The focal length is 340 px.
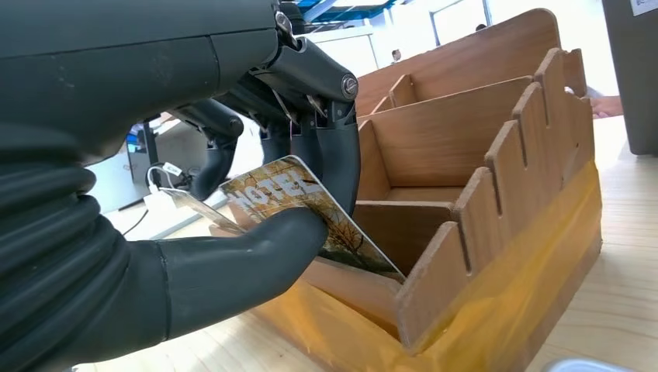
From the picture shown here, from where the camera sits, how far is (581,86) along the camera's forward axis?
17.0 centimetres

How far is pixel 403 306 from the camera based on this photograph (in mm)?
101

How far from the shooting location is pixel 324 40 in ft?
1.801
